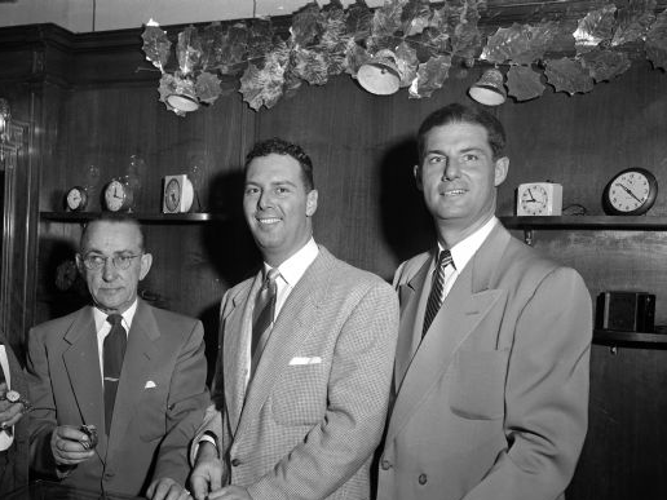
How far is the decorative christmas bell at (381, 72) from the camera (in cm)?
341.6
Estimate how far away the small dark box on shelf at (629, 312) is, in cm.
299.8
